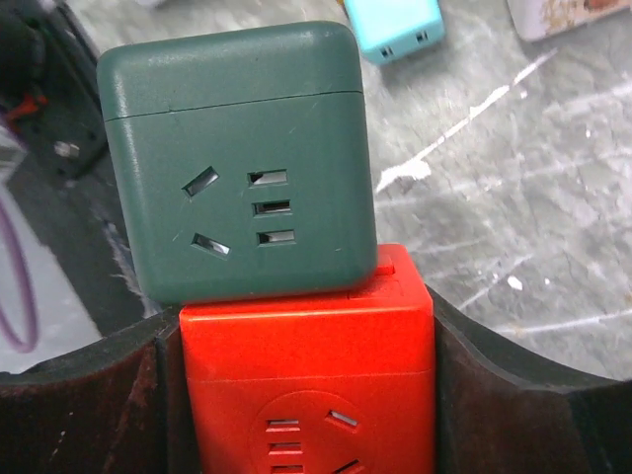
which nearer the spot at pixel 197,33 vs the spot at pixel 258,240 - the spot at pixel 258,240
farther object (the spot at pixel 512,32 | the spot at pixel 367,373) - the spot at pixel 512,32
direct distance the spot at pixel 512,32–the spot at pixel 258,240 - 196 millimeters
further back: the spot at pixel 586,131 or the spot at pixel 231,42 - the spot at pixel 586,131
